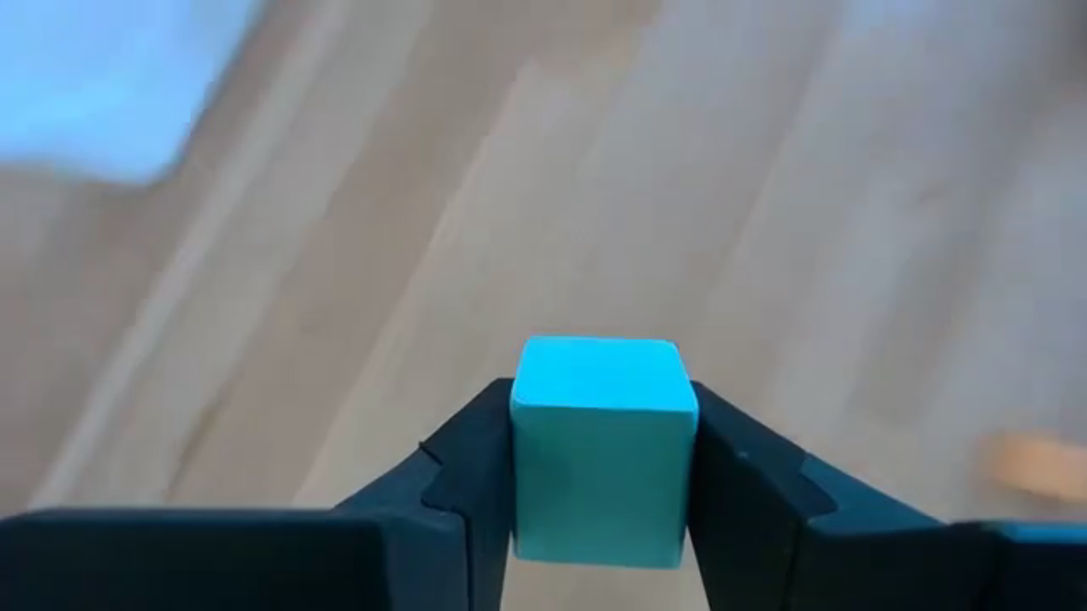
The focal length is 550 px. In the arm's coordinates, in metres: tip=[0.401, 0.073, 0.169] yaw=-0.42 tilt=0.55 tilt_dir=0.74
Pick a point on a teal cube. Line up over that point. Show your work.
Teal cube: pixel (605, 445)
Where the gripper would land: (599, 407)
Gap right in the image ~ -0.006 m
Gap up in the image ~ -0.006 m
Image right, in the arm's axes = (cos(yaw), sin(yaw)) = (cos(-0.42), sin(-0.42)) = (0.913, -0.408)
Image up, in the arm's axes = (-sin(yaw), cos(yaw)) = (0.408, 0.913)
Move = gap right * image right + gap up * image up = -0.006 * (0.913, -0.408) + (-0.006) * (0.408, 0.913) = (-0.008, -0.003) m
Goal = tip + move = (0.401, 0.073) + (-0.008, -0.003) = (0.393, 0.070) m
Length of the move = sqrt((-0.008)**2 + (-0.003)**2) = 0.009 m
Already lined up (within 0.02 m)? 0.009 < 0.02, so yes
